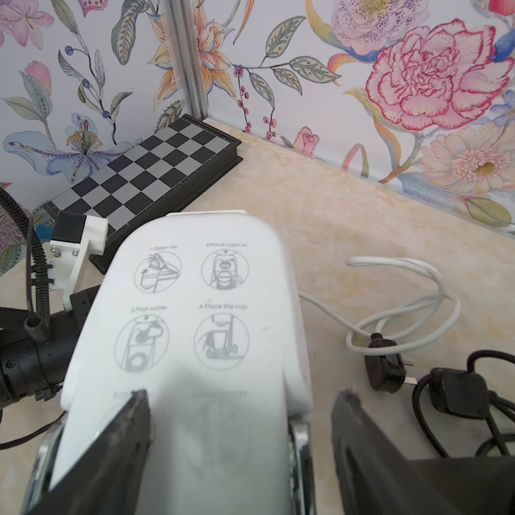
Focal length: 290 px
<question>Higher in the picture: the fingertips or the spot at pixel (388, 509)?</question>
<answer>The fingertips</answer>
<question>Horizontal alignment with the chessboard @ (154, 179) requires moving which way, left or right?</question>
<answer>Left</answer>
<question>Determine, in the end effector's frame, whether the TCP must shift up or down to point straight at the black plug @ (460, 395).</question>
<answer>Down</answer>
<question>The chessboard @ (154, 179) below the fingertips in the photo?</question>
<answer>No</answer>
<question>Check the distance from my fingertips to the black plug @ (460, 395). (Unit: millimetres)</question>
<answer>284 millimetres</answer>
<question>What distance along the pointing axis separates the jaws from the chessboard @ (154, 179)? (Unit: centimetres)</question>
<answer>41.5 centimetres</answer>
